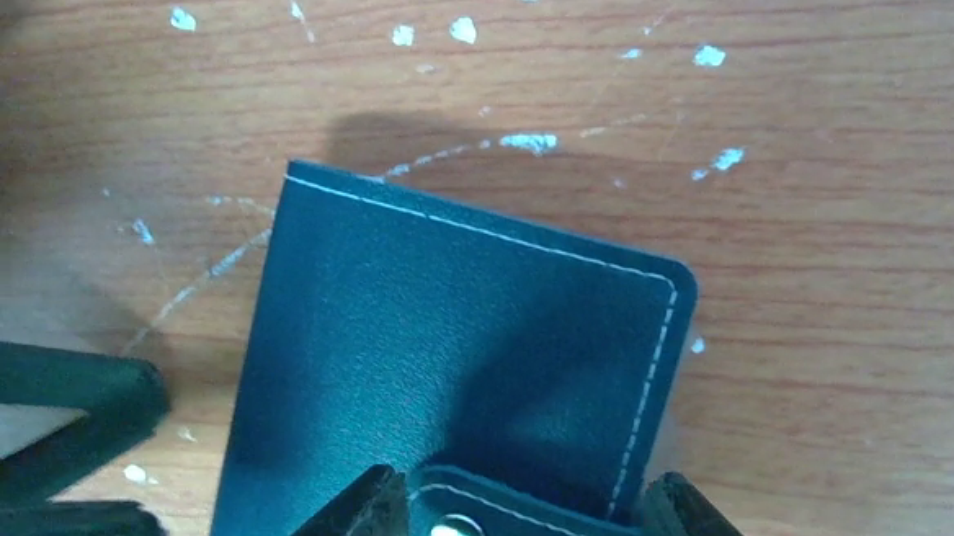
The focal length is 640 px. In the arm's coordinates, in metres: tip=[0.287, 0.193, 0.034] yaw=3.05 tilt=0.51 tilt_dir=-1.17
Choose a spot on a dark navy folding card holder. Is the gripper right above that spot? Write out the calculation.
Dark navy folding card holder: pixel (484, 353)
Going straight down, the gripper lands at: (538, 487)
Error right in the image ≈ -0.010 m
Error up in the image ≈ 0.020 m
Image right, in the arm's axes = (cos(yaw), sin(yaw)) = (cos(3.05), sin(3.05)) = (-0.996, 0.091)
Image up, in the arm's axes = (-sin(yaw), cos(yaw)) = (-0.091, -0.996)
Move = error right · image right + error up · image up = -0.010 · (-0.996, 0.091) + 0.020 · (-0.091, -0.996) = (0.008, -0.021) m
New position = tip + move = (0.287, 0.193) + (0.008, -0.021) = (0.295, 0.172) m
Length of the move = √(0.008² + (-0.021)²) = 0.022 m
Lined up (within 0.02 m)? 0.022 ≥ 0.02, so no
